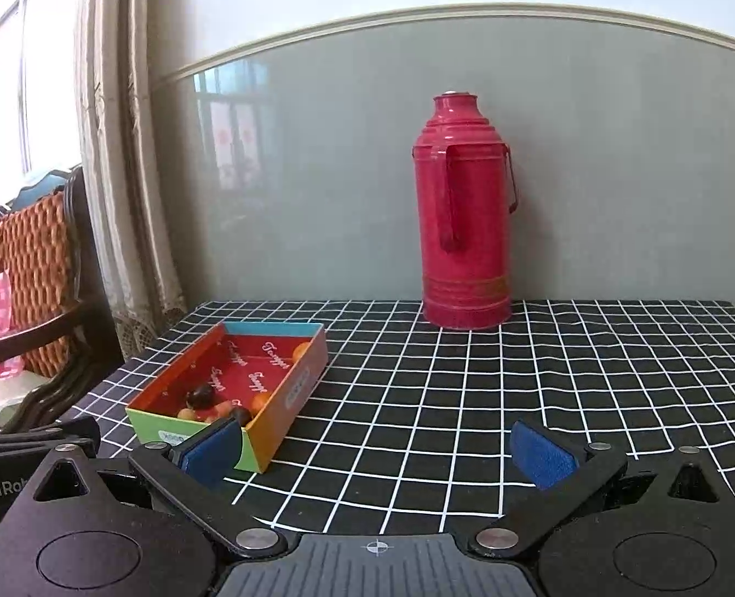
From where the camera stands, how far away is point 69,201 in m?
0.78

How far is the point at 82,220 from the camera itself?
2.618 feet

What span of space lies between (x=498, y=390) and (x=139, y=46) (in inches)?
37.09

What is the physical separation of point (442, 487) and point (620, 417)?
0.22m

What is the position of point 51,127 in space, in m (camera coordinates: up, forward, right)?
(0.596, 0.984, -1.066)

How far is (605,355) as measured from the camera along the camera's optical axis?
0.49 metres

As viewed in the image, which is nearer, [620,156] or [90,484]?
[90,484]

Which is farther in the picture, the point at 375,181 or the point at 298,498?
the point at 375,181

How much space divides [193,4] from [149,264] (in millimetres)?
608

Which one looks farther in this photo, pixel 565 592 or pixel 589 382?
pixel 589 382

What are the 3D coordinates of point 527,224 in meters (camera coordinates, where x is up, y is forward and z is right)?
(0.132, 0.676, 0.280)

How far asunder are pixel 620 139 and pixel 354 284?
22.53 inches

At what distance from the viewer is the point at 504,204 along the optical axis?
1.875 feet

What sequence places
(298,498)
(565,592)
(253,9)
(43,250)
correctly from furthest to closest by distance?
(43,250), (253,9), (298,498), (565,592)

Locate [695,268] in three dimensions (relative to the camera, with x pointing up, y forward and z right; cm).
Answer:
(6.9, 59.9, 62.8)

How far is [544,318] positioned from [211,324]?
1.934ft

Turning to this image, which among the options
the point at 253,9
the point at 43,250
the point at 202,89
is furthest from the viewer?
the point at 43,250

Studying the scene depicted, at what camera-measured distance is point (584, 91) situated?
571 millimetres

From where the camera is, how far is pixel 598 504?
0.07 m

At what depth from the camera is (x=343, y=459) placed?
14.68 inches

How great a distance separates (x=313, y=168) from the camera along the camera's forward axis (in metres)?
0.74

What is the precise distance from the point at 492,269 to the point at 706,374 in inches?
13.95

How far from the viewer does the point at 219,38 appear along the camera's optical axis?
27.60 inches
